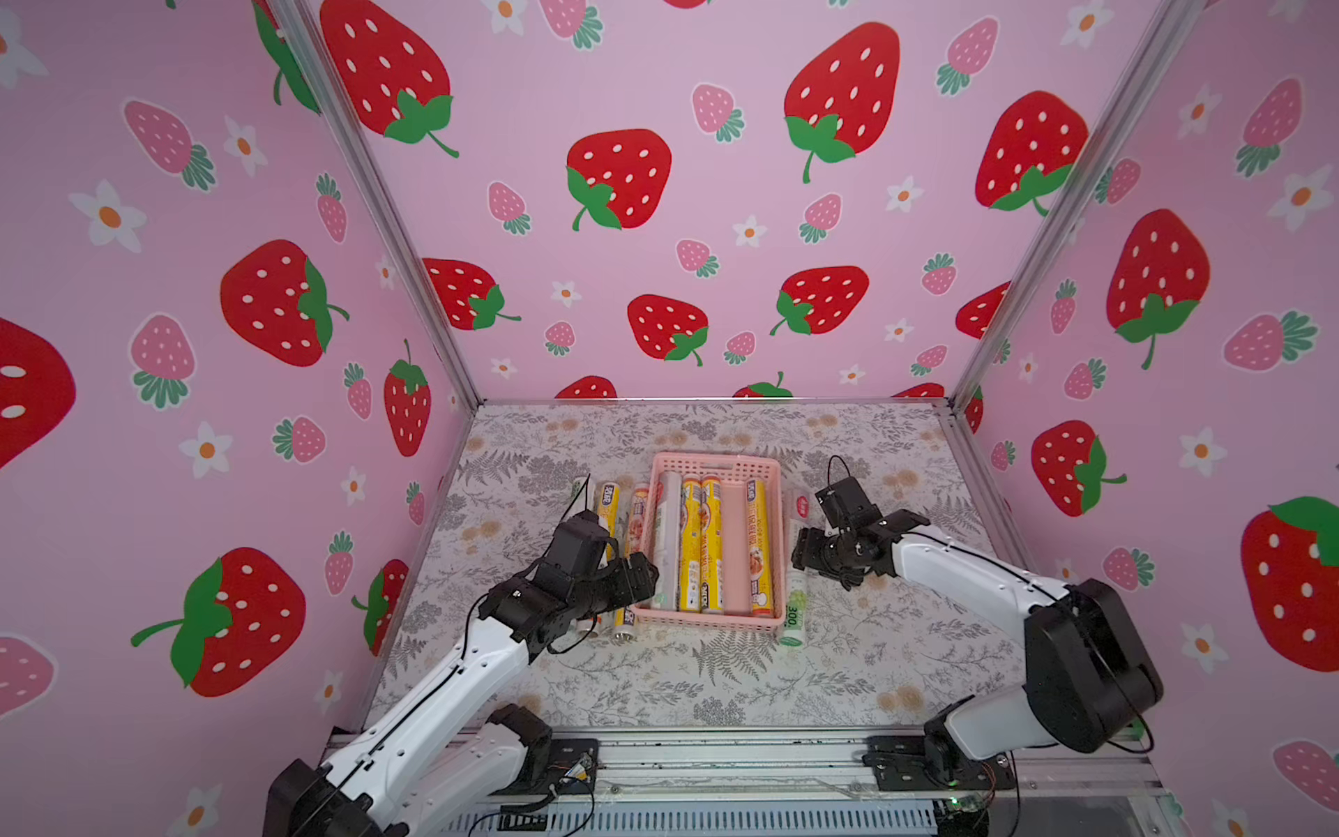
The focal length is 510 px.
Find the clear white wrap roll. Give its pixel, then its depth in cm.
(669, 487), 103.5 cm
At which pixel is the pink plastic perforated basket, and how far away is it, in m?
(647, 619), 0.868 m
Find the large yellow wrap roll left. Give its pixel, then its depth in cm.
(625, 621), 86.2 cm
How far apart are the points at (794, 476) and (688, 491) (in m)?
0.24
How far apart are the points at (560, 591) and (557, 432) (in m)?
0.63
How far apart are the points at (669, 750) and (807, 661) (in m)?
0.26
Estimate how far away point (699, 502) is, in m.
1.02
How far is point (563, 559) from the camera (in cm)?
60.2
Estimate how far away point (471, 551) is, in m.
0.98
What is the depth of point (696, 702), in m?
0.81
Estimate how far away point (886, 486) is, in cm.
108.7
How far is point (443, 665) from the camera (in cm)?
49.0
